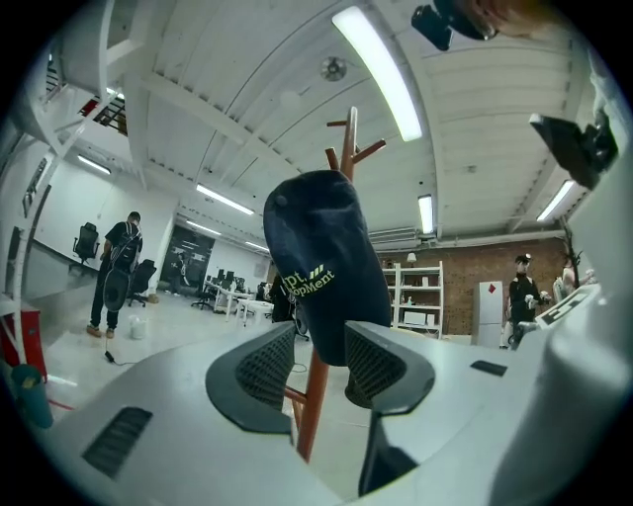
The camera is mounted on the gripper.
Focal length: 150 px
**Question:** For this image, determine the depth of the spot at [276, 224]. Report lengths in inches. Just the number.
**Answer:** 6.6

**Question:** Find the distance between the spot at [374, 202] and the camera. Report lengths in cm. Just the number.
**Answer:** 252.5

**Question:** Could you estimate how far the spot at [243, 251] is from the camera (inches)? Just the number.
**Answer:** 173.5

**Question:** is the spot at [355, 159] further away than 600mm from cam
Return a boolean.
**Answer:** false

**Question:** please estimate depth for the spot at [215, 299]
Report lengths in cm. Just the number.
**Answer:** 398.9

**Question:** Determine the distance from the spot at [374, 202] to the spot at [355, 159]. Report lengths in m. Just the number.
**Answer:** 2.520

